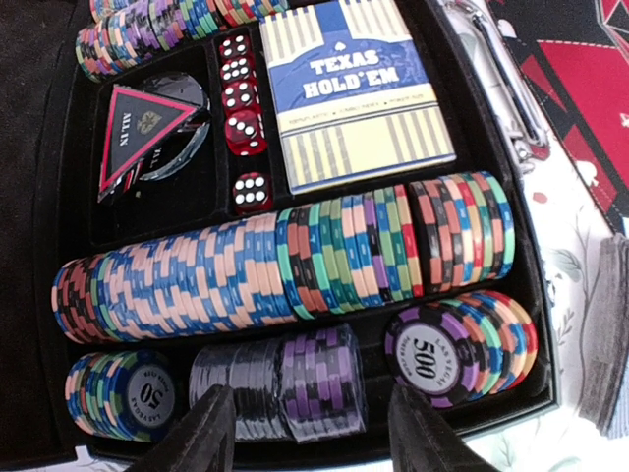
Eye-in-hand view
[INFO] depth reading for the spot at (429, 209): 3.8 inches
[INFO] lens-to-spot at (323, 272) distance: 3.9 inches
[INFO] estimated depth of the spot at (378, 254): 3.8 inches
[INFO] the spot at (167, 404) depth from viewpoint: 4.8 inches
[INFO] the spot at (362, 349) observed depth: 5.1 inches
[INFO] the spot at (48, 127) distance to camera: 5.4 inches
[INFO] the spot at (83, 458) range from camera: 5.5 inches
